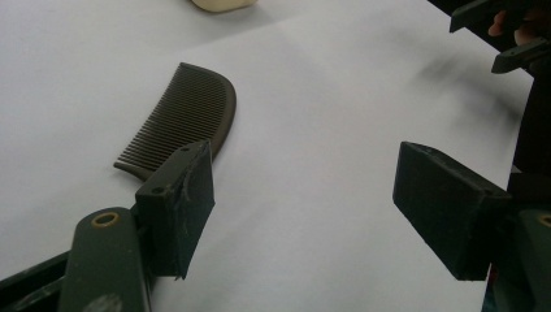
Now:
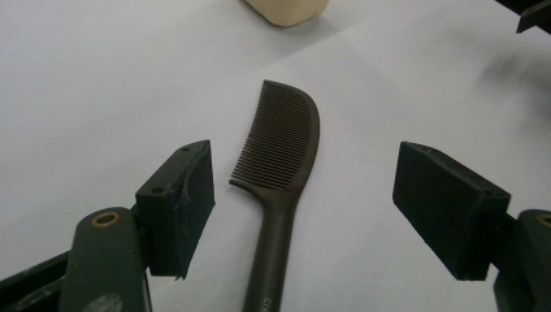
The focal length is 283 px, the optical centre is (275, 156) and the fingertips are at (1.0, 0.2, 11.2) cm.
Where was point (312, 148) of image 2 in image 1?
[221, 133]
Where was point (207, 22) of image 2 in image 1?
[124, 1]
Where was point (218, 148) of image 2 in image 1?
[113, 131]
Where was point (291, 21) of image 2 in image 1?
[220, 6]
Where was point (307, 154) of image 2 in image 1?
[214, 138]
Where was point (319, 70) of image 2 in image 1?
[246, 58]
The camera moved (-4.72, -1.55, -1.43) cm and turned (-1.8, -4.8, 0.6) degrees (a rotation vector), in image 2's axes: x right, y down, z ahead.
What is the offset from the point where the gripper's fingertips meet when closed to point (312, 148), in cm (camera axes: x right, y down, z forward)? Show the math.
Match in image 1: (221, 133)
Lens distortion: small
Corrected for the turn = (221, 133) rotated by (1.8, 4.8, -0.6) degrees = (245, 125)
Disparity in x = 245 - 312 = -67 px
Pixels from centre = 245 - 275 = -30 px
Depth = (focal length · move right - pixels from centre · move ahead) / disparity = (283 · (-4.72) - (-30) · (-1.43)) / (-67) = (-1335.76 - 42.9) / (-67) = -1378.66 / (-67) = 20.6 cm
Right of the camera = (x - centre x) · depth / focal length = (312 - 275) · 20.6 / 283 = 2.7 cm
Down from the camera = (y - centre y) · depth / focal length = (148 - 156) · 20.6 / 283 = -0.6 cm
Offset = (right, down, depth) - fingertips = (2.7, -0.6, 20.6) - (1.0, 0.2, 11.2) = (1.7, -0.8, 9.4) cm
Between the fingers? no
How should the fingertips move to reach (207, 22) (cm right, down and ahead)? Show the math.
Match in image 1: (124, 1)
Lens distortion: small
Corrected for the turn = (124, 1) rotated by (1.8, 4.8, -0.6) degrees = (149, -3)
Disparity in x = 149 - 207 = -58 px
Pixels from centre = 149 - 275 = -126 px
Depth = (focal length · move right - pixels from centre · move ahead) / disparity = (283 · (-4.72) - (-126) · (-1.43)) / (-58) = (-1335.76 - 180.18) / (-58) = -1515.94 / (-58) = 26.1 cm
Right of the camera = (x - centre x) · depth / focal length = (207 - 275) · 26.1 / 283 = -6.3 cm
Down from the camera = (y - centre y) · depth / focal length = (22 - 156) · 26.1 / 283 = -12.4 cm
Offset = (right, down, depth) - fingertips = (-6.3, -12.4, 26.1) - (1.0, 0.2, 11.2) = (-7.3, -12.6, 14.9) cm
Between the fingers? no
